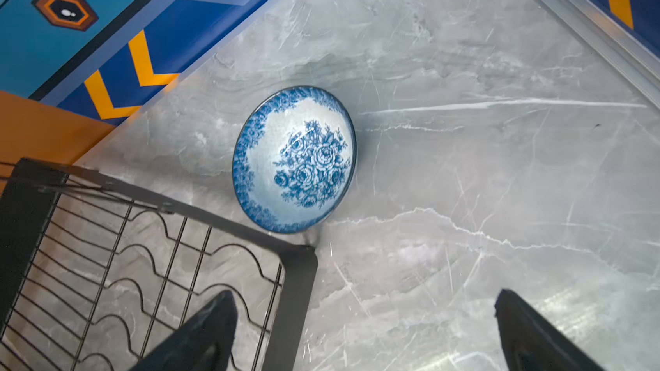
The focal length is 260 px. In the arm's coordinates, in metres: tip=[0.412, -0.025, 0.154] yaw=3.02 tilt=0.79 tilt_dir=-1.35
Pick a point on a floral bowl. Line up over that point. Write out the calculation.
Floral bowl: pixel (295, 158)
Where the gripper would land: (415, 261)
Error right in the image ≈ -0.116 m
Error up in the image ≈ 0.092 m
Image right, in the arm's axes = (cos(yaw), sin(yaw)) = (cos(3.02), sin(3.02)) = (-0.993, 0.121)
Image up, in the arm's axes = (-sin(yaw), cos(yaw)) = (-0.121, -0.993)
Move = error right · image right + error up · image up = -0.116 · (-0.993, 0.121) + 0.092 · (-0.121, -0.993) = (0.104, -0.105) m
New position = tip + move = (0.412, -0.025) + (0.104, -0.105) = (0.516, -0.130) m
Length of the move = √(0.104² + (-0.105)²) = 0.148 m
Lined up already (within 0.02 m)? 0.148 ≥ 0.02, so no
